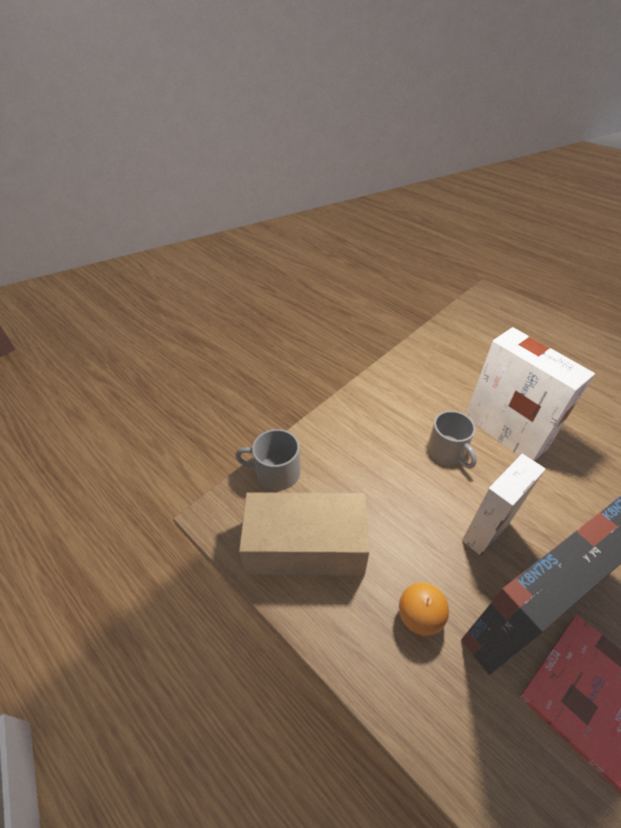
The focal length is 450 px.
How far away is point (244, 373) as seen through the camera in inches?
81.77

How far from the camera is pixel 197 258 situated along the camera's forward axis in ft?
9.03

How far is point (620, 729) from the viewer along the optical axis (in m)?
0.60

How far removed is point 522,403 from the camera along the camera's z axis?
833 mm

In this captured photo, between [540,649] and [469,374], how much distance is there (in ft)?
1.93

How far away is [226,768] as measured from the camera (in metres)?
1.13

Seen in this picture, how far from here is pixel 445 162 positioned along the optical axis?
11.316 feet

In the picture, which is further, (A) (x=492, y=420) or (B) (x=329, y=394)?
(B) (x=329, y=394)

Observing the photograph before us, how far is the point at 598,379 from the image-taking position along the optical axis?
104.5 centimetres

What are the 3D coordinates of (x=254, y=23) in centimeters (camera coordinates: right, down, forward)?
(-28.6, -199.1, 231.5)

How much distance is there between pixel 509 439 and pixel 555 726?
1.565ft

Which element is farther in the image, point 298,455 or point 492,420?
point 492,420

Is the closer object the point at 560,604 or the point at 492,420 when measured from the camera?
the point at 560,604

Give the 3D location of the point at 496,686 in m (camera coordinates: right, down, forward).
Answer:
(0.263, 0.384, 0.642)

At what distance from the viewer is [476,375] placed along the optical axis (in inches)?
41.65

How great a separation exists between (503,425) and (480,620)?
16.36 inches

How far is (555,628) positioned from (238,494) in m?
0.56

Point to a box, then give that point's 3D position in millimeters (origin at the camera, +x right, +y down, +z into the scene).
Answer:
(305, 534), at (-8, 186, 704)
